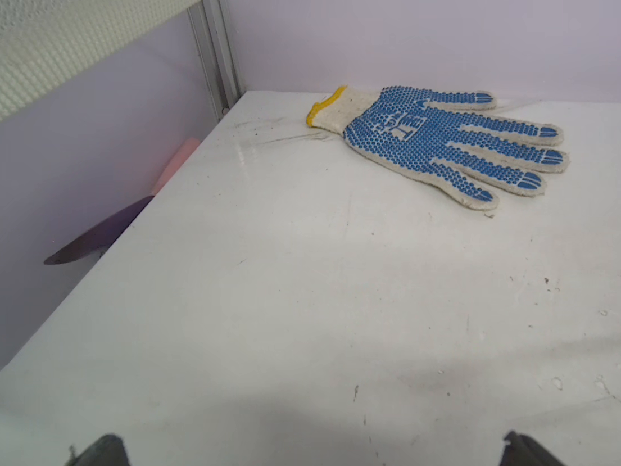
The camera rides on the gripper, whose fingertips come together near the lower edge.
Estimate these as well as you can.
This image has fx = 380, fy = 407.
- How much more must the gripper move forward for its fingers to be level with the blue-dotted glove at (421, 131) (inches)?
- 11.3 in
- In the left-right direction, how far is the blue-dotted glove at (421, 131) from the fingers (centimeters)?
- Right: 9.0 cm
